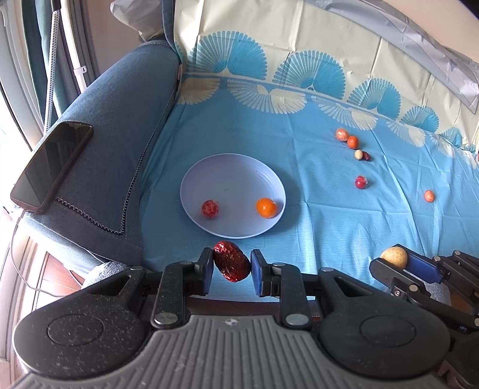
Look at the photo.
Question: As seen in the photo, which lies farther from the camera: the dark phone located at (51, 166) or the dark red wrinkled date located at (231, 261)? Answer in a sentence.
Answer: Between the dark phone located at (51, 166) and the dark red wrinkled date located at (231, 261), the one lying at greater depth is the dark phone.

Question: How wide is the red fruit located at (210, 209), for grasping purposes? Answer in a sentence.
Answer: Width-wise, the red fruit located at (210, 209) comes in at 3.2 cm.

Question: How wide is the small orange located at (265, 207) where the fingers would close on it? Answer in a sentence.
Answer: The width of the small orange located at (265, 207) is 3.7 cm.

Question: which is nearer, the small orange located at (265, 207) or the pale plate located at (233, 171)
Answer in a sentence.
Answer: Between the pale plate located at (233, 171) and the small orange located at (265, 207), the nearer to the camera turns out to be the small orange.

Question: Compare the depth of the patterned cloth located at (329, 215) and the blue sofa armrest located at (120, 120). Which is farther? Answer in a sentence.
Answer: For the patterned cloth located at (329, 215) versus the blue sofa armrest located at (120, 120), the deeper object is the patterned cloth.

